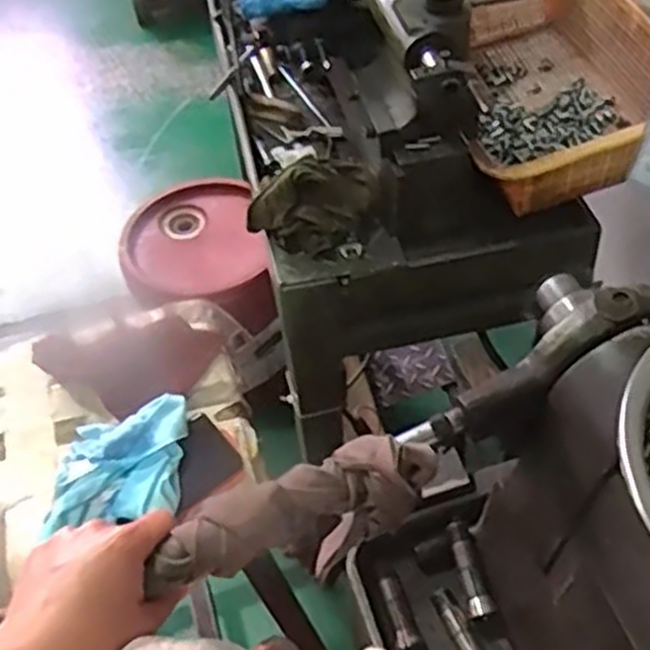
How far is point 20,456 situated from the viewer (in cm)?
75.9

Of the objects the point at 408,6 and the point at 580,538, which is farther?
the point at 408,6

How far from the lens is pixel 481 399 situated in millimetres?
469

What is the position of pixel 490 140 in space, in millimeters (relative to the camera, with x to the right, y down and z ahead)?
(207, -231, 973)

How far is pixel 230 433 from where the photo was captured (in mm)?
754

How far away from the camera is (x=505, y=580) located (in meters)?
0.603

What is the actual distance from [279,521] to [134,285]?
1045 mm

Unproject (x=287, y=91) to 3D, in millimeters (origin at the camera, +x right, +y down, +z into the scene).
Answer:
(-54, -340, 1143)

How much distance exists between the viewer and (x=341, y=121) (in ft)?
3.482

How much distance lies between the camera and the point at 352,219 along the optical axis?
859 millimetres

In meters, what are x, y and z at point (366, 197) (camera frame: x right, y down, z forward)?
(0.047, -0.144, 0.879)

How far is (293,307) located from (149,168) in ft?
4.716

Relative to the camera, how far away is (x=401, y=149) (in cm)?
81.9

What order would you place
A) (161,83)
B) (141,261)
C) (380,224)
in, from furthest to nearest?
(161,83) > (141,261) > (380,224)

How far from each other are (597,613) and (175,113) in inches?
80.49

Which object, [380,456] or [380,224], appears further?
[380,224]

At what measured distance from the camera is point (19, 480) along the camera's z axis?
74.2 cm

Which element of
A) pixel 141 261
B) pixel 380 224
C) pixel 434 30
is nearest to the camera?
pixel 434 30

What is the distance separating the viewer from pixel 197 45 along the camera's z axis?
8.635ft

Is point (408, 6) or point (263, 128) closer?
point (408, 6)

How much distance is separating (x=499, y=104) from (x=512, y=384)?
638 mm

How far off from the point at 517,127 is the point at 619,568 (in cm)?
66.8

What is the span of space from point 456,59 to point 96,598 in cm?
55.6
